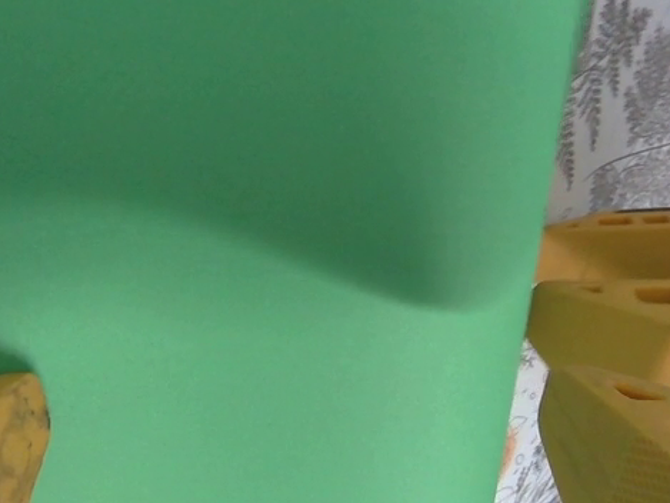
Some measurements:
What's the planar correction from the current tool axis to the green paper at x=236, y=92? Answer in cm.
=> Shift 1.0 cm left and 4.5 cm up.
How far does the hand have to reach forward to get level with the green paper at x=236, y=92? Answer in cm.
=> 2.6 cm ahead.
